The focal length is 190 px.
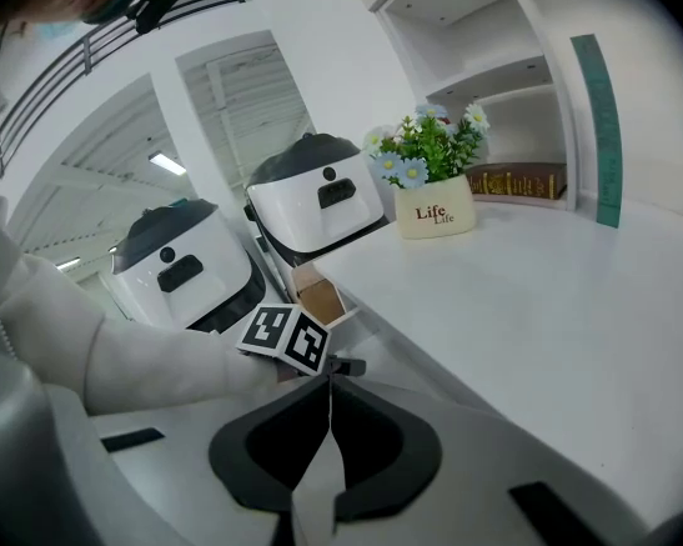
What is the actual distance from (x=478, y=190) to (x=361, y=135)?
2.655 ft

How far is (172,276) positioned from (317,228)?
54.8 cm

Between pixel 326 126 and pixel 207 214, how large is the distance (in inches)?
39.58

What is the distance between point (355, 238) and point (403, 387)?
60.9cm

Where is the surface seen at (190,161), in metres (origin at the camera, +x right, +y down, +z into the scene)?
(-1.019, -0.785, 0.985)

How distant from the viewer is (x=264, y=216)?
76.2cm

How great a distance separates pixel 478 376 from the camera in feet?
0.305

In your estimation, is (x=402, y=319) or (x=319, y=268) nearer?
(x=402, y=319)

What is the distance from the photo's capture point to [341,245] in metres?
0.757

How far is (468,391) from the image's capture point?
3.67 inches

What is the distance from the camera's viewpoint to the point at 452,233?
24.7 cm

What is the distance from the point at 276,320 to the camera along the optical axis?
0.204m

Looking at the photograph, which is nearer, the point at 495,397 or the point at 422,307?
the point at 495,397

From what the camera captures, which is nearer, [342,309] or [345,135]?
[342,309]

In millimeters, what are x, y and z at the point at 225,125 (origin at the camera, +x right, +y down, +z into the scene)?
(-1829, -2421, 2338)

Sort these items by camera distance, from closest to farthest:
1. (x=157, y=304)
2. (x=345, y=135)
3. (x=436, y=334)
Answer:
1. (x=436, y=334)
2. (x=157, y=304)
3. (x=345, y=135)

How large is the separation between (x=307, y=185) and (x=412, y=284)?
59.3 centimetres

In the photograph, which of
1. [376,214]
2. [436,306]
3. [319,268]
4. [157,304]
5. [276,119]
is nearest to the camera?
[436,306]

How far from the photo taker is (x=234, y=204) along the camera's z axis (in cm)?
118.3

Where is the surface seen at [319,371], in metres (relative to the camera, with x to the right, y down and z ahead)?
(-0.025, 0.113, 0.199)

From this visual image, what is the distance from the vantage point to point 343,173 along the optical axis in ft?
2.293

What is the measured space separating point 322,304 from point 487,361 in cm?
42.6

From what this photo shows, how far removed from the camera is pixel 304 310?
21.2 centimetres
